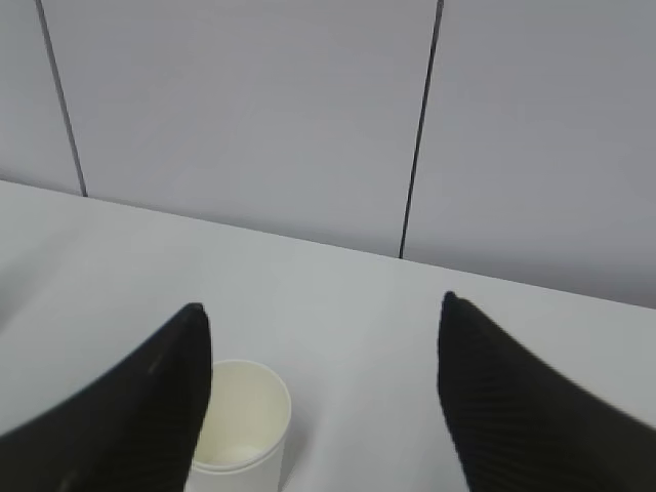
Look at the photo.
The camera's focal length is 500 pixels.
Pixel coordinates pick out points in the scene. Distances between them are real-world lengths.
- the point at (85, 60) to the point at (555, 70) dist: 47.0cm.
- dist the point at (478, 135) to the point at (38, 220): 50.3cm.
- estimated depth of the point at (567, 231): 51.5cm.
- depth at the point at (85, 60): 54.5cm.
